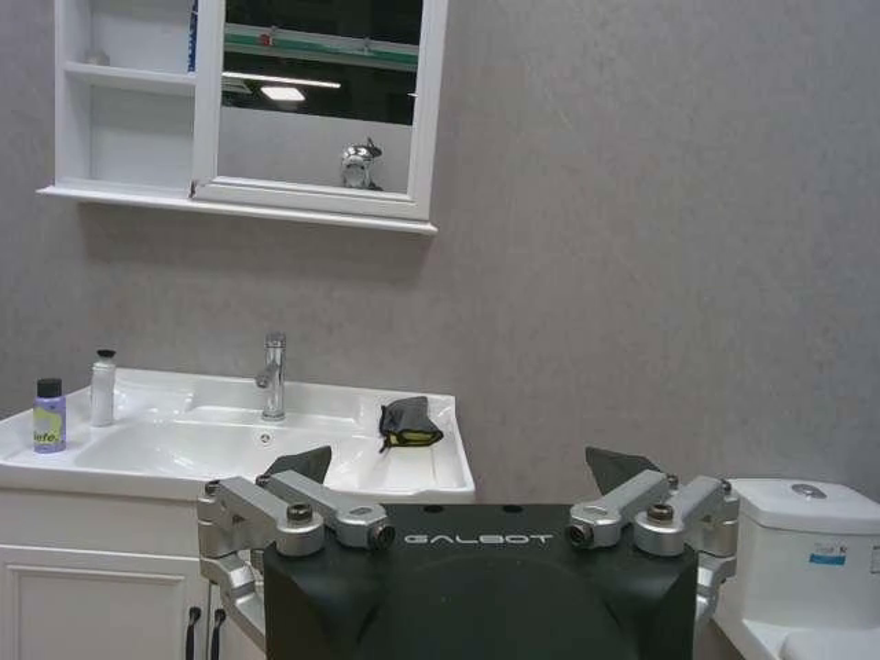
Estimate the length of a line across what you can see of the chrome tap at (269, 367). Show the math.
Real size: about 19.3 cm
Endpoints: (268, 420), (271, 333)
Size in the image = sqrt((271 - 268)^2 + (420 - 333)^2) = 87 px
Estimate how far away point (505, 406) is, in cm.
124.3
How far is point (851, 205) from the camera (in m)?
1.20
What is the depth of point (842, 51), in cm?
113.6
